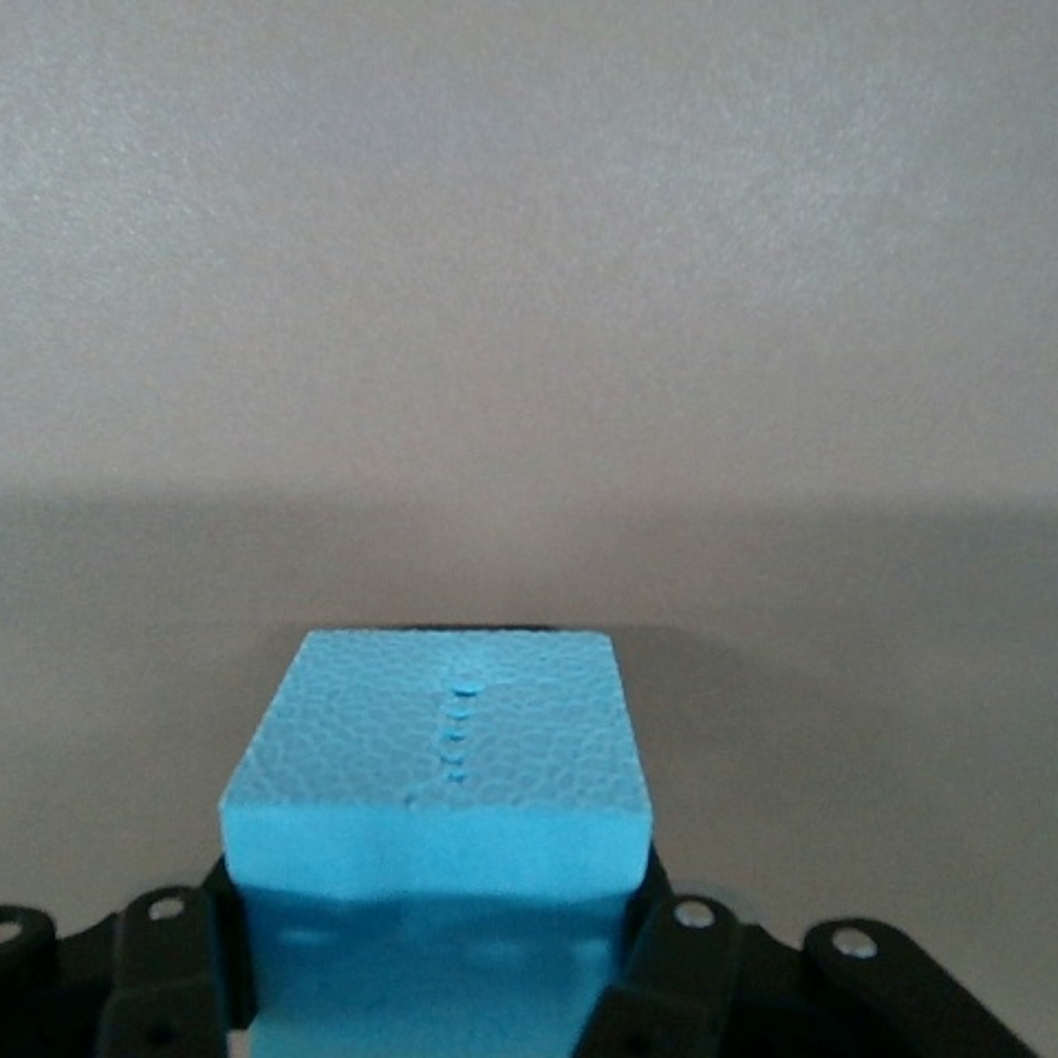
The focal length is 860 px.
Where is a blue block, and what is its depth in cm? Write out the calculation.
Location: (437, 803)
Endpoints: (225, 844), (649, 844)
Size in the image = 649 - 225 = 424 px
Real size: about 5.6 cm
Distance = focal length * real size / size in the image = 860 * 5.6 / 424 = 11.4 cm
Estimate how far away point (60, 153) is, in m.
0.17
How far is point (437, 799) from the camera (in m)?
0.11
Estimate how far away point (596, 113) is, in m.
0.17
